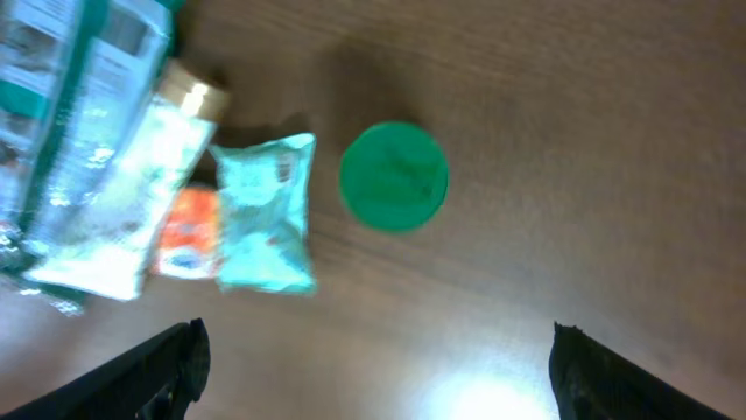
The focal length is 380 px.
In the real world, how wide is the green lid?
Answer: 6.3cm
